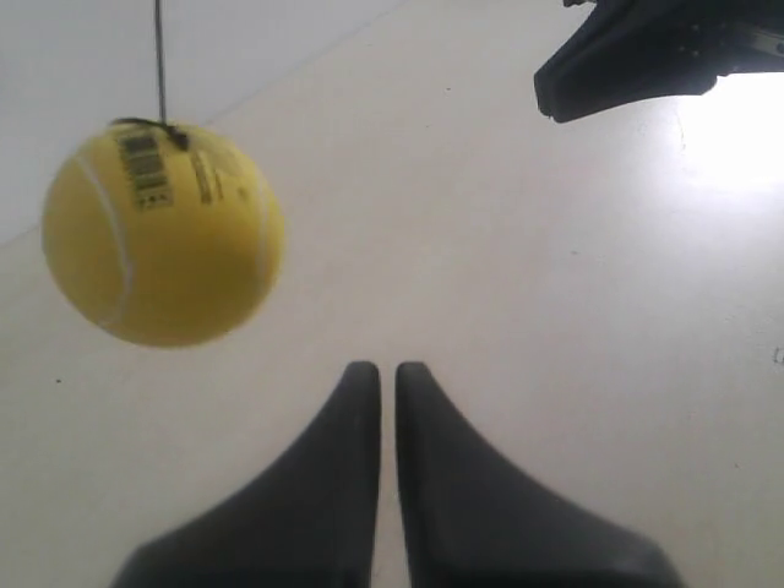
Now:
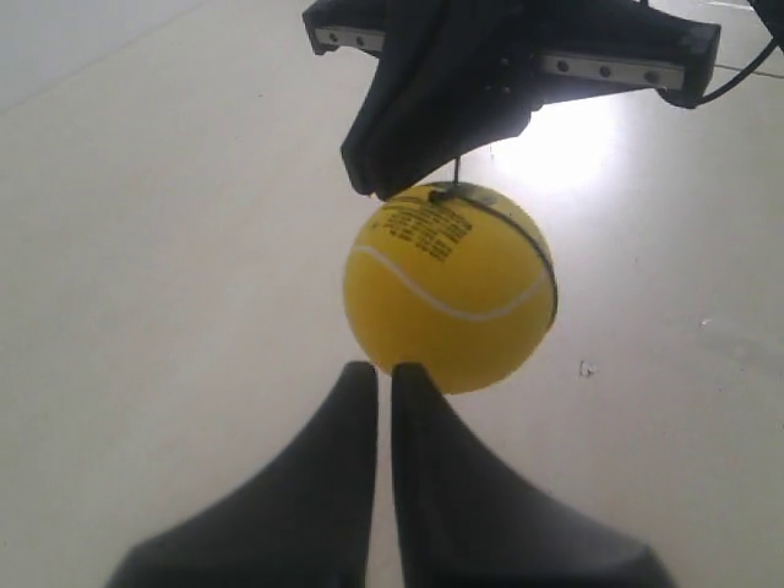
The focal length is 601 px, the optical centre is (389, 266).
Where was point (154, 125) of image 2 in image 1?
[355, 113]
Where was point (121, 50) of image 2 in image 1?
[326, 48]
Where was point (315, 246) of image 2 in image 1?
[498, 223]
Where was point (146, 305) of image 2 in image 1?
[351, 264]
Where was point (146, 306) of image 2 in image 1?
[351, 265]
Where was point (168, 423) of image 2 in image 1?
[371, 360]
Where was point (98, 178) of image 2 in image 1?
[310, 157]
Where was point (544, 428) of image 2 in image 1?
[731, 406]
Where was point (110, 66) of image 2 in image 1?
[317, 63]
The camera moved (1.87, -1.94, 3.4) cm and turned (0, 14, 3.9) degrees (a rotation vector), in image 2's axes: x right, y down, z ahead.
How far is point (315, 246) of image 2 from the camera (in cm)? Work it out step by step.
Same point in image 1: (498, 223)
Lens distortion: small
Without the rotation = (498, 223) rotated by (0, -14, -3.9) degrees = (347, 221)
Shift in x = 347 − 315 = 32 px
Pixels from centre = 347 − 389 = -42 px
Depth = (focal length × move right − pixels from centre × move ahead) ÷ shift = (601 × 1.87 − (-42) × 3.4) ÷ 32 = (1123.87 − (-142.8)) ÷ 32 = 1266.67 ÷ 32 = 39.6 cm
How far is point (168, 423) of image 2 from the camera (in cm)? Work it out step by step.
Same point in image 1: (371, 360)
Lens distortion: small
Without the rotation = (371, 360) rotated by (0, -14, -3.9) degrees = (227, 370)
Shift in x = 227 − 168 = 59 px
Pixels from centre = 227 − 389 = -162 px
Depth = (focal length × move right − pixels from centre × move ahead) ÷ shift = (601 × 1.87 − (-162) × 3.4) ÷ 59 = (1123.87 − (-550.8)) ÷ 59 = 1674.67 ÷ 59 = 28.4 cm
